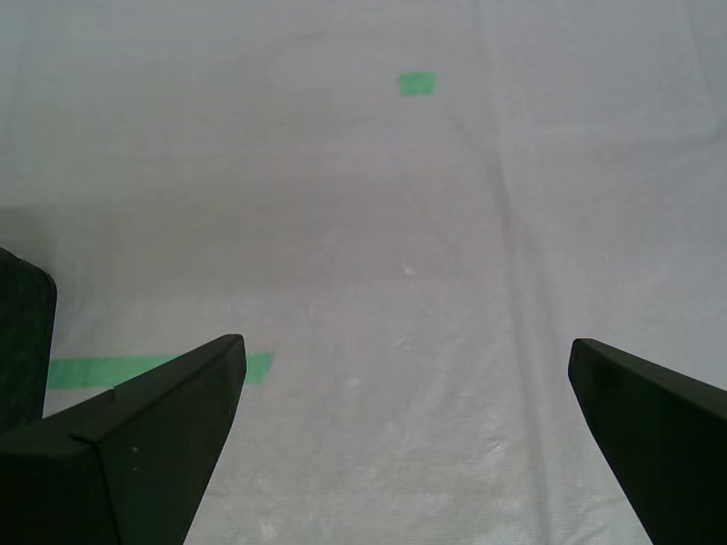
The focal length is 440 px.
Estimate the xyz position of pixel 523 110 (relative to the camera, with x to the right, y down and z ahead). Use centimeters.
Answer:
(11.5, -12.5, 33.2)

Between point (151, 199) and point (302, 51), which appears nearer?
point (151, 199)

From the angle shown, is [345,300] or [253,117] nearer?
[345,300]

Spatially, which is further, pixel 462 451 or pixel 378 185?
pixel 378 185

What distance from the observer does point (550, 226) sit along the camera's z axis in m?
0.306

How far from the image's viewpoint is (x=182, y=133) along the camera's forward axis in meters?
0.326

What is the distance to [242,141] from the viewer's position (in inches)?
12.77

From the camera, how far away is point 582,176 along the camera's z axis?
1.039 feet

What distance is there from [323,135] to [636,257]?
238 mm

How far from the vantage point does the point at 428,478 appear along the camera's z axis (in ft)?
0.856

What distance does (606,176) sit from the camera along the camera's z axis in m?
0.317

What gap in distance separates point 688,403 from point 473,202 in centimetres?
25.1

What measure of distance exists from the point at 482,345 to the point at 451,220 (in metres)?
0.088

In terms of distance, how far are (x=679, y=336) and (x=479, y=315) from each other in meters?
0.131

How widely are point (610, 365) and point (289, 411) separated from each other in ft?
0.714

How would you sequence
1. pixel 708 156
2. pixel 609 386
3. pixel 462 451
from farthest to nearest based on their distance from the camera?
1. pixel 708 156
2. pixel 462 451
3. pixel 609 386

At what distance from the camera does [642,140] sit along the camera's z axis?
0.325 m

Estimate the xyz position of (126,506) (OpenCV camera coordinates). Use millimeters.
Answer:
(-36, 34, 63)

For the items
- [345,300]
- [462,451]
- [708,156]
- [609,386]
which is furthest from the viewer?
[708,156]

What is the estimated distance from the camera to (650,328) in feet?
0.939

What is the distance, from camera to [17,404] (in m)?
0.251

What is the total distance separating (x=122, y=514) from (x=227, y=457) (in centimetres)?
22.2

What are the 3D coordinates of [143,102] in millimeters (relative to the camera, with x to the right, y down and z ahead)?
(-175, -132, 333)
